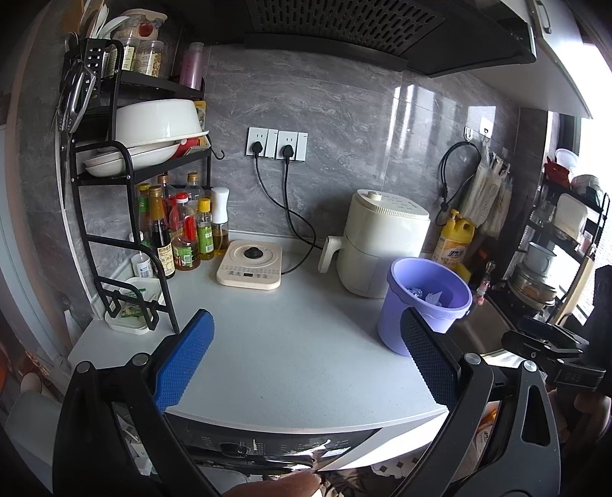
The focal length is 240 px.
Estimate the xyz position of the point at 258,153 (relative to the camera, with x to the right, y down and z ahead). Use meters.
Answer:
(-0.137, -0.267, 0.641)

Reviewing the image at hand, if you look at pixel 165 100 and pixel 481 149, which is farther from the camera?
pixel 481 149

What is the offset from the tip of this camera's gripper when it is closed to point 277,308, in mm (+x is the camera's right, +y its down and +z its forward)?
(-66, 116, 417)

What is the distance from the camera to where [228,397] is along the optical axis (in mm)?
322

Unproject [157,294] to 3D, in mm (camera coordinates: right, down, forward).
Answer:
(-356, 120, 476)

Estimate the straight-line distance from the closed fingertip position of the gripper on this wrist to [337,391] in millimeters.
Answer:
334

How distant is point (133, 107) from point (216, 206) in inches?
15.94

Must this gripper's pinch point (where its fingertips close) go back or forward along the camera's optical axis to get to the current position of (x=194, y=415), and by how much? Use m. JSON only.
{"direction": "forward", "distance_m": 0.144}

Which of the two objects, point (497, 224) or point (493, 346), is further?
point (497, 224)

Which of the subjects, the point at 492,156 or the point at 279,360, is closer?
the point at 279,360

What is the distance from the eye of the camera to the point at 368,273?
58.0cm

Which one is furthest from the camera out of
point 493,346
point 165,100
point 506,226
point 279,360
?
point 506,226

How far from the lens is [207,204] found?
0.611 metres

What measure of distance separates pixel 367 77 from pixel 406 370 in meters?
0.778

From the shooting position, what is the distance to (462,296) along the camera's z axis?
0.424m

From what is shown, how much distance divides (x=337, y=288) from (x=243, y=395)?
0.398m

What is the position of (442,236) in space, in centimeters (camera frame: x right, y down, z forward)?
(50.0, -3.2, 75.3)

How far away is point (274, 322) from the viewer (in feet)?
1.653

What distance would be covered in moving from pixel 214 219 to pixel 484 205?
91.8 cm

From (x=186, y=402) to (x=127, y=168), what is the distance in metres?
0.385

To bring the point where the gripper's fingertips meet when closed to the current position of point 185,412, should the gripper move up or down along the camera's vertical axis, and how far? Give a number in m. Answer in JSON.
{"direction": "down", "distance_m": 0.237}

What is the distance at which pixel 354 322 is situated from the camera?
0.537m

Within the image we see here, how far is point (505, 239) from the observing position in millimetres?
676

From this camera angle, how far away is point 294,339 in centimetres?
46.8

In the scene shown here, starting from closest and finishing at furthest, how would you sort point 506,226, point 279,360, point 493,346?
point 279,360, point 493,346, point 506,226

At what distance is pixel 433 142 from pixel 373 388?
0.736m

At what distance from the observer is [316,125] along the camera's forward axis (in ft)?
2.043
